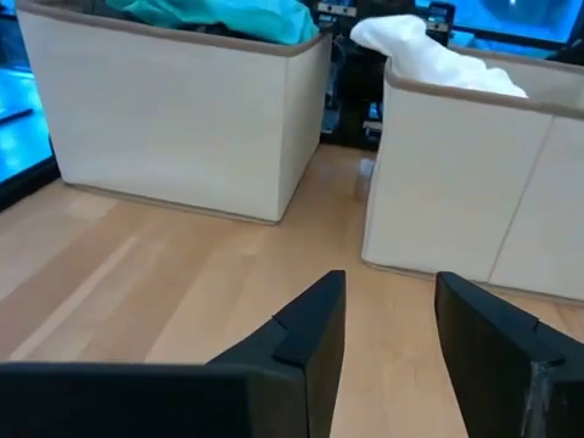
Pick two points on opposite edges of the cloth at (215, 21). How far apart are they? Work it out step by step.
Actual size ≈ 18.7 cm
Edge pixels: (144, 21), (313, 21)
Size in the image = 313 − 144 = 169 px
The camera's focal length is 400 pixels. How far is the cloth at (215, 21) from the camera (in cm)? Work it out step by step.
Depth = focal length × actual size / size in the image = 400 × 18.7 / 169 = 44.3 cm
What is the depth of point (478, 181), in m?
0.374
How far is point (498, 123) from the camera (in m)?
0.346
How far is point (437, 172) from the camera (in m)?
0.377
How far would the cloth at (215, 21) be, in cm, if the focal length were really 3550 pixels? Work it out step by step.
Depth = focal length × actual size / size in the image = 3550 × 18.7 / 169 = 392.8 cm
